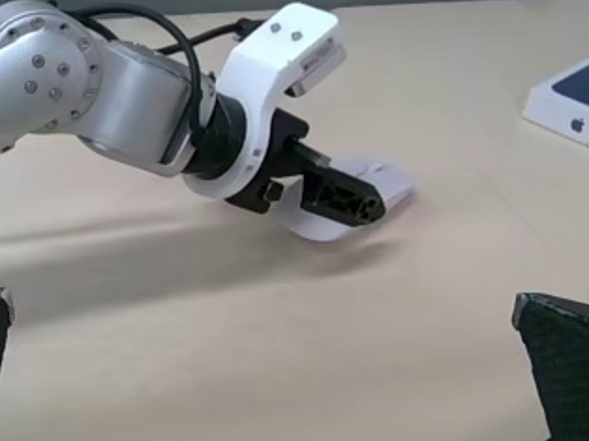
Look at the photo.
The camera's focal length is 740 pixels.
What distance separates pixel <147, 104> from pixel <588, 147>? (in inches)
Around 15.1 in, point to point.
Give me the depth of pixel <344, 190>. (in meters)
Pixel <344, 190> sits about 0.441 m away.
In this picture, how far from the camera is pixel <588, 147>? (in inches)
It's about 23.4 in away.
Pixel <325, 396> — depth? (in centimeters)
I'd say 35.9 cm.
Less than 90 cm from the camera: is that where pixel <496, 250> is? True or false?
true
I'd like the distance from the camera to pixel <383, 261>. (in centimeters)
I'd estimate 45.1 cm.
